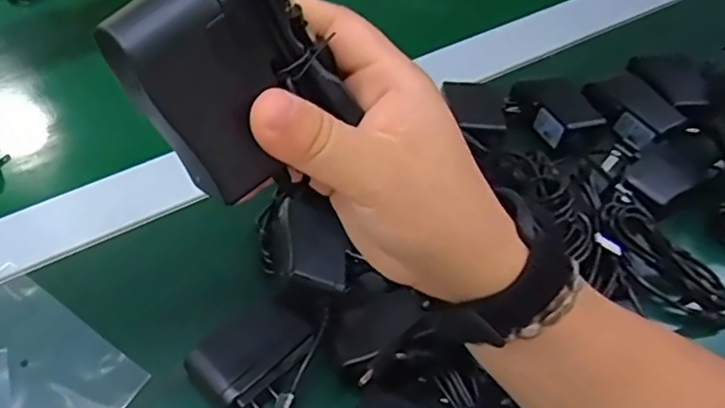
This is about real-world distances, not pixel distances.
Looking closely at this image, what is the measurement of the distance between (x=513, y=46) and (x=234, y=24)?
1298mm

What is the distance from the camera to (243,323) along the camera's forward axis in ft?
1.210

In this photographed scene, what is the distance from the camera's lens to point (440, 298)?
0.841 ft

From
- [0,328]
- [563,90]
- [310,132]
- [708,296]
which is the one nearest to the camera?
[310,132]

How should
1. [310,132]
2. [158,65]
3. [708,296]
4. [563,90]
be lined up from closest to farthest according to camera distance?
[158,65], [310,132], [708,296], [563,90]

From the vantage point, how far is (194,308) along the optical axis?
0.453m

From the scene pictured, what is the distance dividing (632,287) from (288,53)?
327 millimetres

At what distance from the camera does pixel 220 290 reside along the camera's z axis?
0.451 metres

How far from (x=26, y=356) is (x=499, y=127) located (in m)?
0.366

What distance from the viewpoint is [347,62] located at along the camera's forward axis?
8.84 inches

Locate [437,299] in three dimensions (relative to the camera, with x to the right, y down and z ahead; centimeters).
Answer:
(2.8, 3.8, 25.9)

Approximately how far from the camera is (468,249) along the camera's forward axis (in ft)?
0.747

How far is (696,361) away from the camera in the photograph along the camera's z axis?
11.90 inches

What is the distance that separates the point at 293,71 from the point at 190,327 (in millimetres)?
298

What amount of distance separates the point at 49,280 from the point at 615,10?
107.9 centimetres

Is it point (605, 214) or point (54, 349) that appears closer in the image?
point (54, 349)

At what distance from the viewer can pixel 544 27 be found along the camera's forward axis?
1.335 m

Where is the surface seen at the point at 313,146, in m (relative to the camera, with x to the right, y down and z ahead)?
(-0.017, -0.019, 0.198)

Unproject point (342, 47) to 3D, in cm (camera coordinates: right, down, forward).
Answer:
(-0.8, -5.7, 22.3)

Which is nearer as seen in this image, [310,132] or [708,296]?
[310,132]

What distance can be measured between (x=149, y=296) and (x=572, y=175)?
324 millimetres

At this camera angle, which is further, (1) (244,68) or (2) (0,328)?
(2) (0,328)

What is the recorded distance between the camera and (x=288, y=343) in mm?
362
